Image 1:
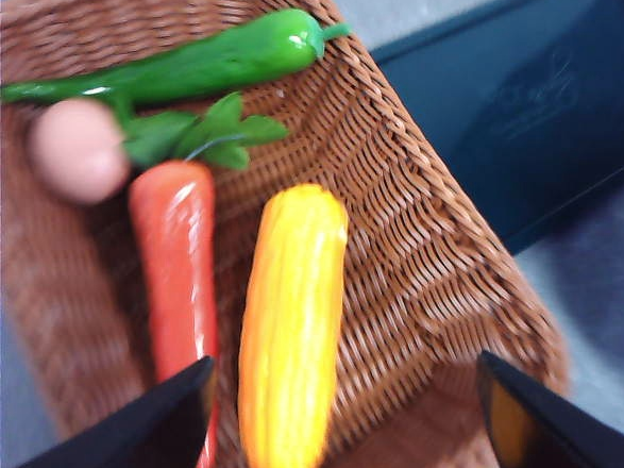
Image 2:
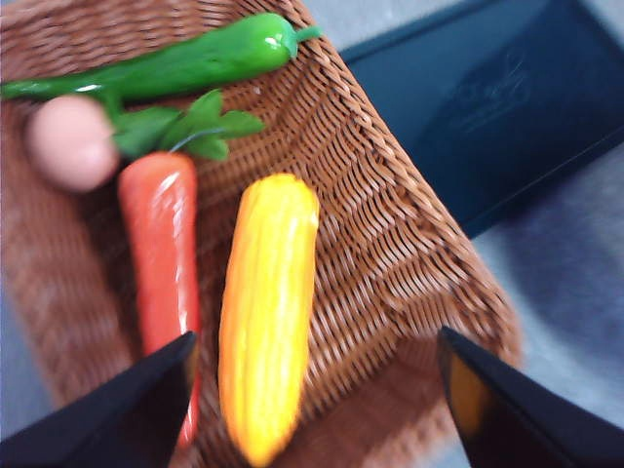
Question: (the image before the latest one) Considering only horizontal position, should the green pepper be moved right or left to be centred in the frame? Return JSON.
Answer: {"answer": "right"}

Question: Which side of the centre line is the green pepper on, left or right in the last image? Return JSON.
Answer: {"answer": "left"}

